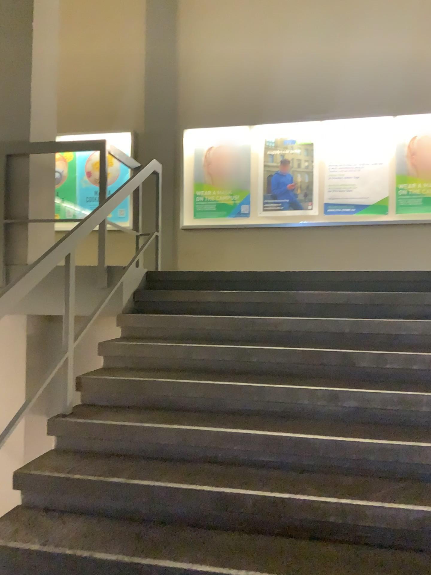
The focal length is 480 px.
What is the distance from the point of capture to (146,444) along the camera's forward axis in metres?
2.32

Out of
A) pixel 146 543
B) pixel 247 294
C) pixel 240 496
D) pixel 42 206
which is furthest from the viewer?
pixel 42 206

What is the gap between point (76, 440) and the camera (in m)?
2.38

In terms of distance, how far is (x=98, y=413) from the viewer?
257 centimetres

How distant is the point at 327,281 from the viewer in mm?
3602

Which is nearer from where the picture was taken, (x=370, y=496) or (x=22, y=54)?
(x=370, y=496)

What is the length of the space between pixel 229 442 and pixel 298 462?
1.10ft

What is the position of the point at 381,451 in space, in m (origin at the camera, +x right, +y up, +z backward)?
(0.75, -0.76, -2.15)

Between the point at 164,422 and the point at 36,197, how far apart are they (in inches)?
83.4

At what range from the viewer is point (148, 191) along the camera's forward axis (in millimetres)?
3949

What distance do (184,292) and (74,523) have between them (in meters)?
1.88

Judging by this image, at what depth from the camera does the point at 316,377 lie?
8.55 ft

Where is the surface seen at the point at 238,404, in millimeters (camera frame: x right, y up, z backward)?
(122, -642, -2500)

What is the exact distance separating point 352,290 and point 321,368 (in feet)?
2.99

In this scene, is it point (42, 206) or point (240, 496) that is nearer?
point (240, 496)

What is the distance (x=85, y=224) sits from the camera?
2768mm

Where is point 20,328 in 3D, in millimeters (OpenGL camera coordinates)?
(-1423, -342, -3506)

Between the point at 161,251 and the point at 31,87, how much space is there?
1598mm

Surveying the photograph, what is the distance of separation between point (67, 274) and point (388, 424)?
2.22m

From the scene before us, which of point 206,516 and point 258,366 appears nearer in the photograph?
point 206,516

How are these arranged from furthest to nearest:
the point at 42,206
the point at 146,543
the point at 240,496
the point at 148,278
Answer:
the point at 148,278 > the point at 42,206 > the point at 240,496 > the point at 146,543

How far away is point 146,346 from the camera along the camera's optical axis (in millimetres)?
3111

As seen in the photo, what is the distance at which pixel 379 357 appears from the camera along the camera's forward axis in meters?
2.71
